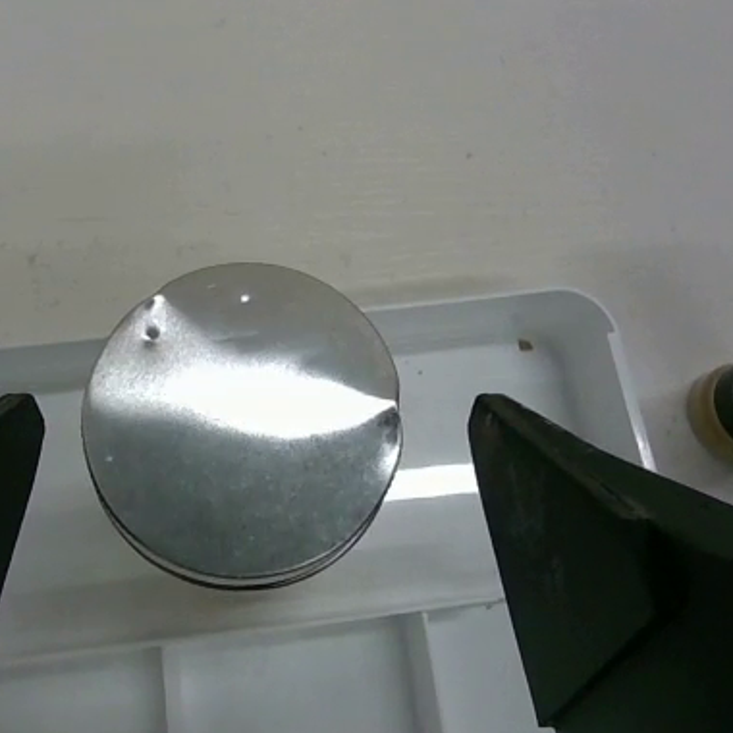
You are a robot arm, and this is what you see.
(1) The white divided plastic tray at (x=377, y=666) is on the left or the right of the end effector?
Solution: Right.
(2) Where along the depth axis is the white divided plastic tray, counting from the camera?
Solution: Approx. 25.4 centimeters.
